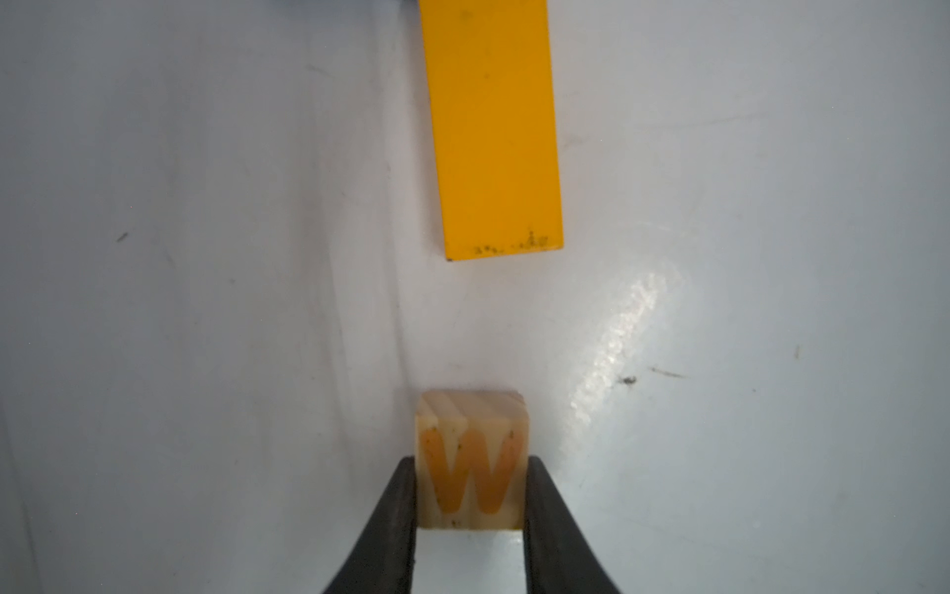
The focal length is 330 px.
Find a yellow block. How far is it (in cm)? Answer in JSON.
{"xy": [486, 38], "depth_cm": 7.5}
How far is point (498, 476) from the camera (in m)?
0.084
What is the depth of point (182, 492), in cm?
10.3
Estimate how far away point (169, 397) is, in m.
0.099
